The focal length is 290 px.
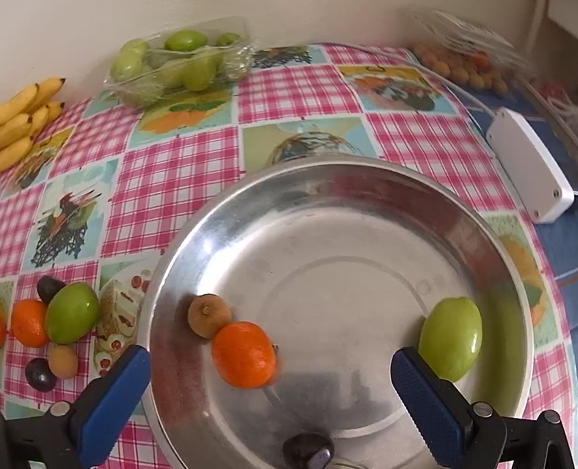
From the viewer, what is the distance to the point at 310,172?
7.52 inches

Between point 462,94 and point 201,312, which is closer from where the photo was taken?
point 201,312

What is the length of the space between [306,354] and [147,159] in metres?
0.228

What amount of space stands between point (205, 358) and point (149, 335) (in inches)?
1.52

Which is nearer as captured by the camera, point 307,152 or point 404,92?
point 307,152

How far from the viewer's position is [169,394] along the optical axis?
0.424ft

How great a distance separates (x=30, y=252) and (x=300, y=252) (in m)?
0.274

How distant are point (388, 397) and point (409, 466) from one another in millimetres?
49

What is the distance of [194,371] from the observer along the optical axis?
151 millimetres

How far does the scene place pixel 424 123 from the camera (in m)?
0.260

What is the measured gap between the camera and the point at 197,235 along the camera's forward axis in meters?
0.172

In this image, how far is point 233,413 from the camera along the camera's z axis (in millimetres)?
142

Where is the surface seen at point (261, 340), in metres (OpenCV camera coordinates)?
(-0.014, 0.053, 0.137)

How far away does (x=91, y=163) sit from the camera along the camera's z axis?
0.261 m

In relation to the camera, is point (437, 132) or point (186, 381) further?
point (437, 132)

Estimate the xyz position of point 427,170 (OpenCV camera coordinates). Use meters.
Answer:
(0.121, -0.057, 0.229)

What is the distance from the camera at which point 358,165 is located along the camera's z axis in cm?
19.0

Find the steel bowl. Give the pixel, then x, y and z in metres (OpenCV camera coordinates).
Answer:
(358, 176), at (0.048, -0.041, 0.194)
